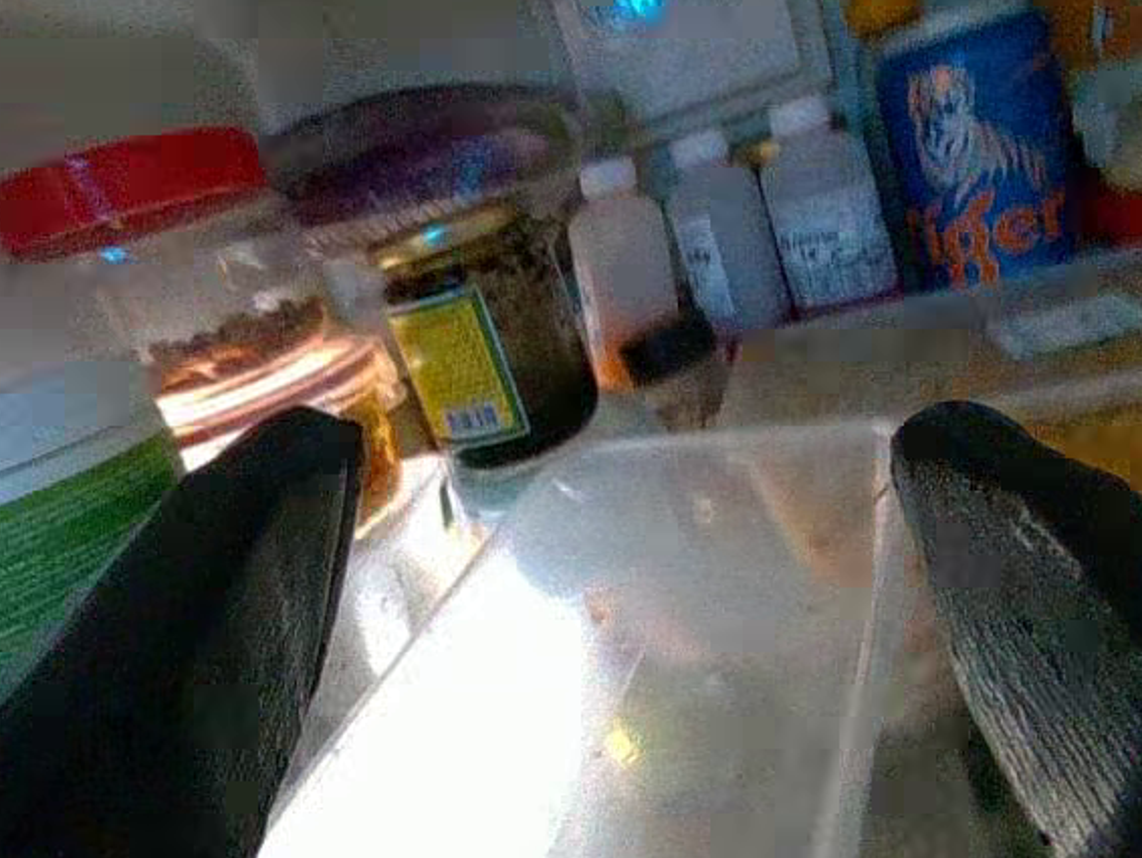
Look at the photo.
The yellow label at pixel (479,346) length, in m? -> 0.054 meters.
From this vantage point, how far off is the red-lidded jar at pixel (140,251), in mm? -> 274 millimeters.
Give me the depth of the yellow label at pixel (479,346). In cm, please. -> 27.1 centimeters.
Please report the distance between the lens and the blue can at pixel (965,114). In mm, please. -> 297 millimeters.
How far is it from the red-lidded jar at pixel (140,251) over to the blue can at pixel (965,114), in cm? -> 29.6 centimeters.
